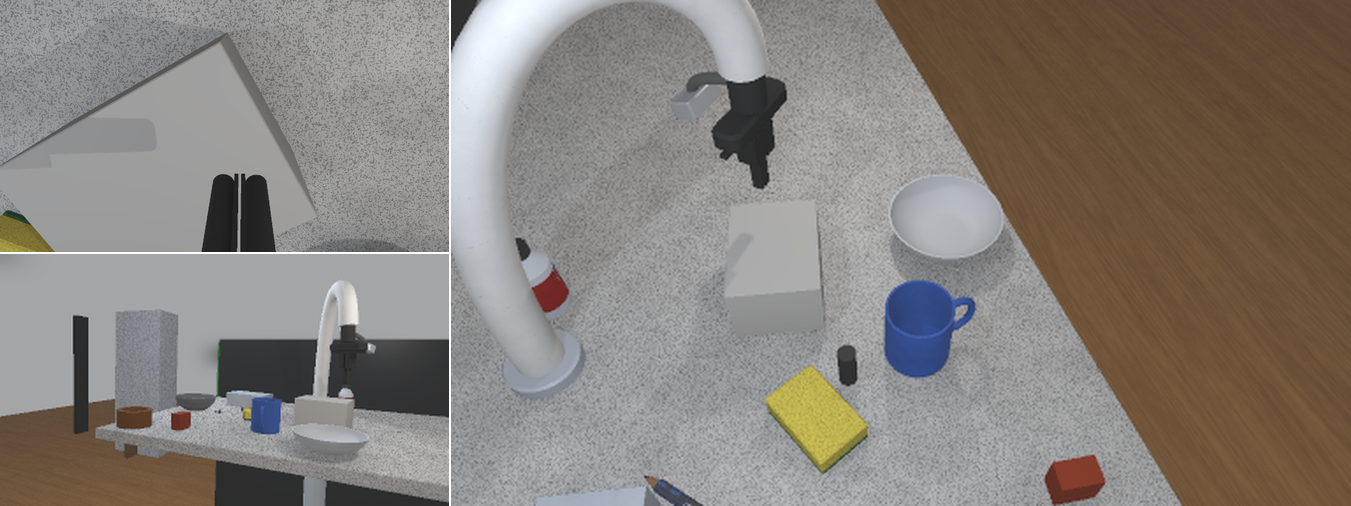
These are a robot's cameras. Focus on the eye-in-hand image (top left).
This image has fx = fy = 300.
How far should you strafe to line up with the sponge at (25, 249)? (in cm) left 18.3
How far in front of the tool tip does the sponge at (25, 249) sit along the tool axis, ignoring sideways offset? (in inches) 3.9
